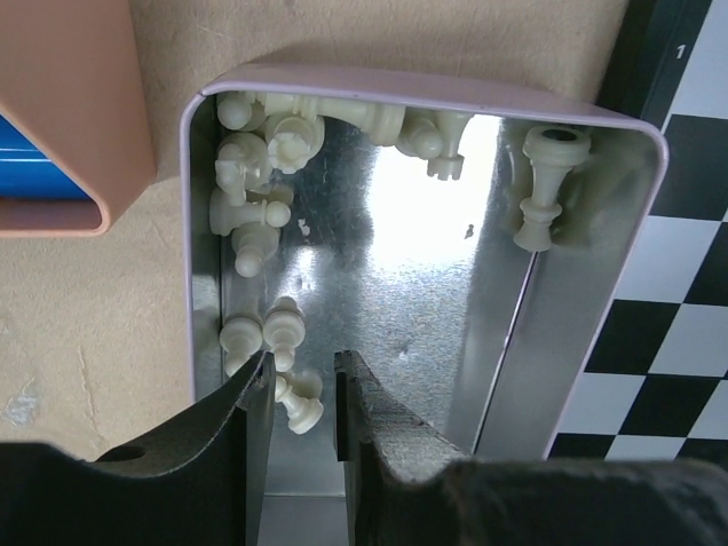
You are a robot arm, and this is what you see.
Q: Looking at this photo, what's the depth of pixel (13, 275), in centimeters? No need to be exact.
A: Somewhere near 17 cm.
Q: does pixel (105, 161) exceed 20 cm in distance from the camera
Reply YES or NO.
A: NO
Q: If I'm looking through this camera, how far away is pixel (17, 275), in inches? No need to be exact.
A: Maybe 7 in.
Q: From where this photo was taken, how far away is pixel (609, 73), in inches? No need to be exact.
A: The depth is 6 in.
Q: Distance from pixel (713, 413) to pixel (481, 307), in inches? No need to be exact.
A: 4 in or so.
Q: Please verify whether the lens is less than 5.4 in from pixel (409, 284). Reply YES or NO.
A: NO
